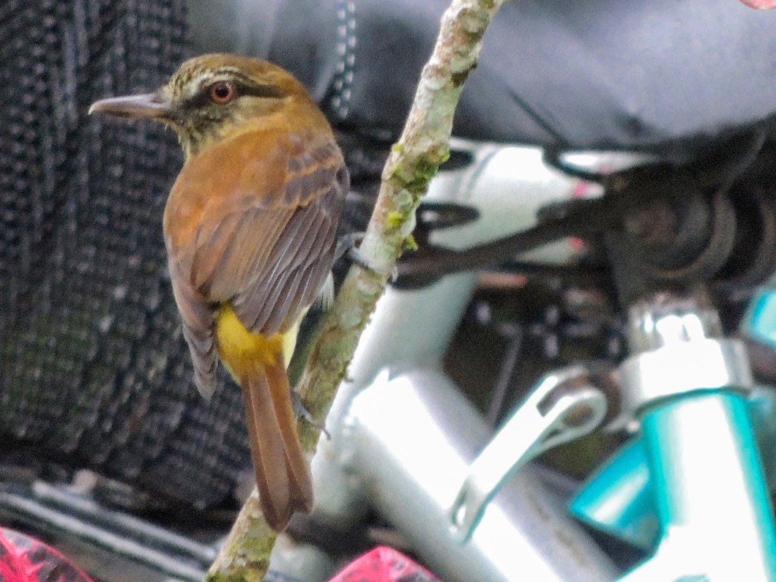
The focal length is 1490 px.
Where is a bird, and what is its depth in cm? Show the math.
Pixel: (248, 239)
Edge pixels: (227, 56), (280, 528)
Size in pixels = √((280 − 227)² + (528 − 56)²) = 475 px
Actual size ≈ 15.0 cm
Distance from the camera = focal length × actual size / size in pixels = 1490 × 15.0 / 475 = 47.1 cm
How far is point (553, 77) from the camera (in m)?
0.637
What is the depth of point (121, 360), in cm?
69.9
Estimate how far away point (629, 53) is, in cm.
64.0
